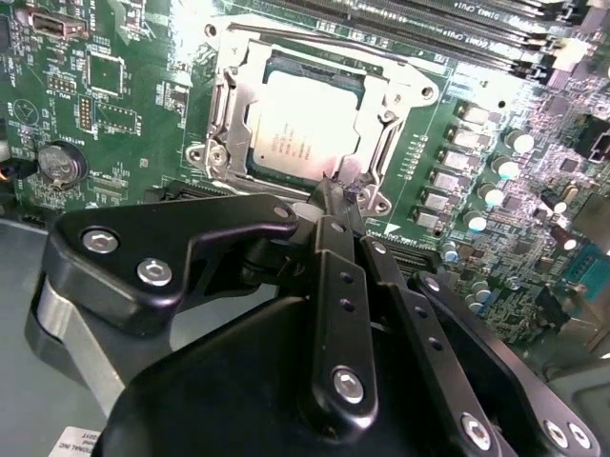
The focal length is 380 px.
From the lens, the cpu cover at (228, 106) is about 164 millimeters away.
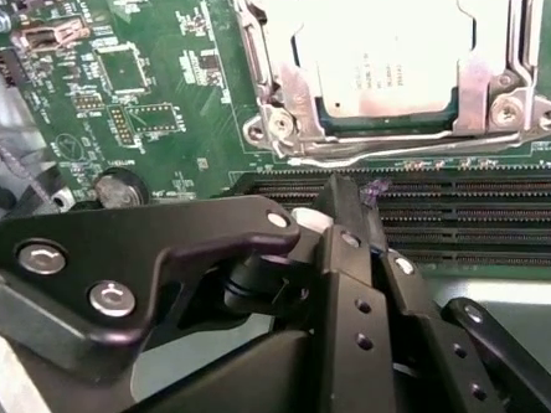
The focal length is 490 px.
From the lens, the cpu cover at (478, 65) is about 134 millimeters away.
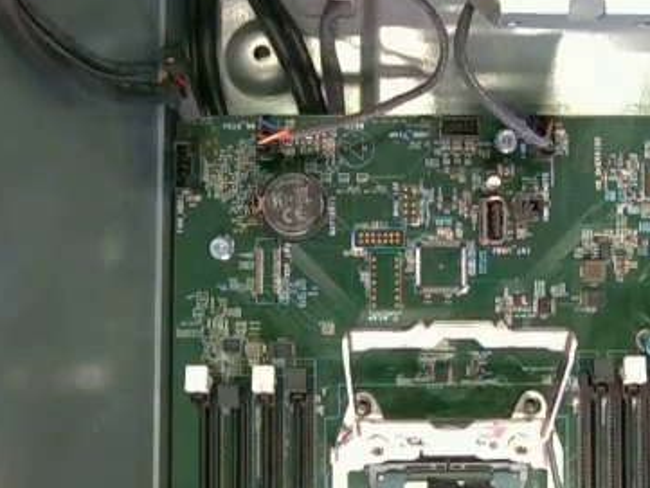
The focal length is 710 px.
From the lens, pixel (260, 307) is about 242 millimeters away.
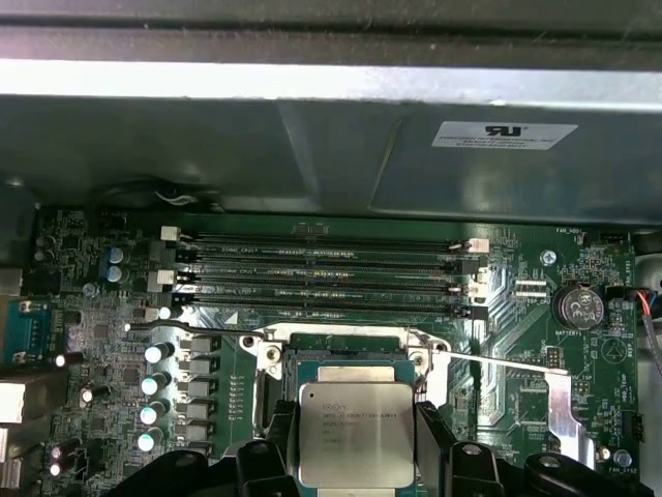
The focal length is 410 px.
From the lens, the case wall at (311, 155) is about 122 millimeters away.
